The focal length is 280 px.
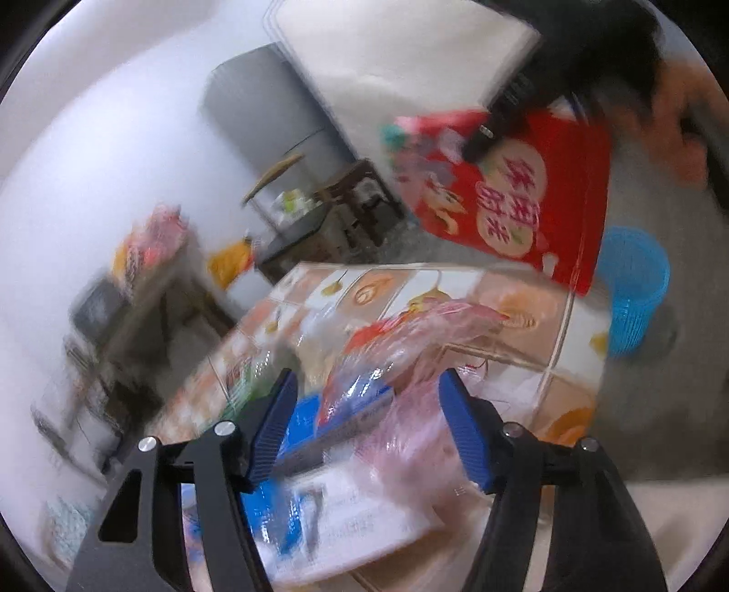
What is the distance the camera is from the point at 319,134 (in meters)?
1.716

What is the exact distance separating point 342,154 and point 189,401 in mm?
1880

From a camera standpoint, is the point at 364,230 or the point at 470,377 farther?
the point at 364,230

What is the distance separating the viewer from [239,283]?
1722 millimetres

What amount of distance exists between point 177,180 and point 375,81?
62.01 inches

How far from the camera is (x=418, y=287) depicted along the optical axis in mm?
334

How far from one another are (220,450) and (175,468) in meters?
0.016

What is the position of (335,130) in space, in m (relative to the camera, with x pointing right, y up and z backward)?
(-0.220, 1.287, -1.754)

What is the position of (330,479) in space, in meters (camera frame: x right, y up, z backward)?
(-0.022, -0.112, -0.156)

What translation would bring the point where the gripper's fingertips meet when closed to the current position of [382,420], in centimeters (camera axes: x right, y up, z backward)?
(1.1, -3.8, -4.0)

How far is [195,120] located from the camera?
5.204 ft

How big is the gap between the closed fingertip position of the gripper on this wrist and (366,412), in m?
0.060

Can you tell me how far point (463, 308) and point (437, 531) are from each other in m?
0.186

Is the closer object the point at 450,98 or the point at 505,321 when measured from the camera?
the point at 505,321

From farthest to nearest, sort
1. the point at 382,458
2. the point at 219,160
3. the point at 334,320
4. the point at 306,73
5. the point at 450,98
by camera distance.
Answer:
the point at 219,160 > the point at 306,73 > the point at 450,98 > the point at 334,320 > the point at 382,458

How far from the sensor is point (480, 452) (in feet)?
0.224

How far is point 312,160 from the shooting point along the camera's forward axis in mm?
1727

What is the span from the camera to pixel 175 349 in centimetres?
130.0

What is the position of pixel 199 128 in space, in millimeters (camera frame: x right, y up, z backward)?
(-1329, 1433, -1628)

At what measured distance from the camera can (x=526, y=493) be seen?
0.153ft

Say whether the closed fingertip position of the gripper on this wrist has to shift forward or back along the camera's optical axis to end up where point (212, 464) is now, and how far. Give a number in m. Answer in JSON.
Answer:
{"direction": "back", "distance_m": 0.074}

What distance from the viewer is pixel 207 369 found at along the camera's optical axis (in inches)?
22.01

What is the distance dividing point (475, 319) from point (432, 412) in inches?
4.18

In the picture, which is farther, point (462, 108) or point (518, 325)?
point (462, 108)

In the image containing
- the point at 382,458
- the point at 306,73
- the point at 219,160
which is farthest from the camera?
the point at 219,160

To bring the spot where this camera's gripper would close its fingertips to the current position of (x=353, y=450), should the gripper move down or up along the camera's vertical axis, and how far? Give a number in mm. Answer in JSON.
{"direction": "down", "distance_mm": 59}

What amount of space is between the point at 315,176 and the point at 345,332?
170.2cm
